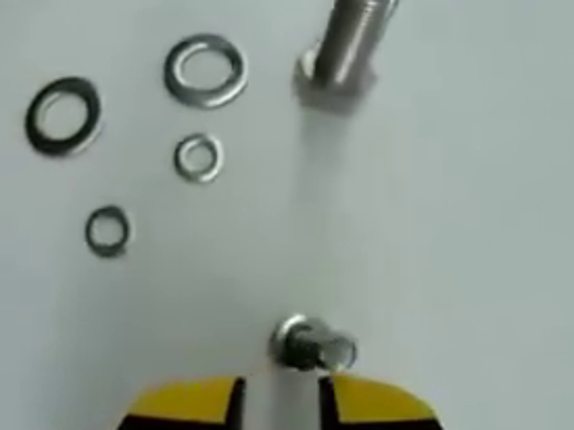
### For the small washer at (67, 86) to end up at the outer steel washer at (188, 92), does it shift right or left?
right

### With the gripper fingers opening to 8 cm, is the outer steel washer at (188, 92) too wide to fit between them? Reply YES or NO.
NO

